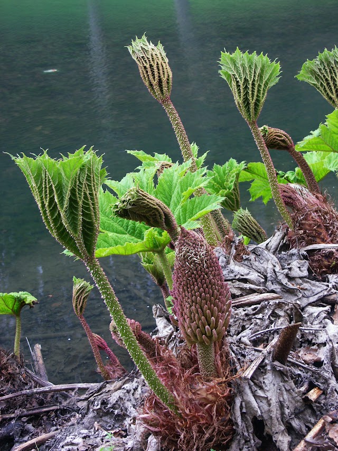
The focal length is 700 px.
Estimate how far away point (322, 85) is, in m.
1.881
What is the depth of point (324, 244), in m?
1.763
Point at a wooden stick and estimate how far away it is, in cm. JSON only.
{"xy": [254, 299], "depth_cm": 162.3}
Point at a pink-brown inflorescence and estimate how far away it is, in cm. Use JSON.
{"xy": [200, 294], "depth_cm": 131.7}
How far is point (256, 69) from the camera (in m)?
1.685
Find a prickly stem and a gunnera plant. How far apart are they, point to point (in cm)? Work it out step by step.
Prickly stem: at (270, 172), depth ≈ 176.2 cm
Gunnera plant: at (162, 93), depth ≈ 174.3 cm
Difference in the image plane ≈ 33.5 cm
Depth difference = 176.2 - 174.3 = 1.9 cm
Straight-line distance = sqrt(difference in the image plane^2 + depth difference^2) = sqrt(33.5^2 + 1.9^2) = 33.6 cm
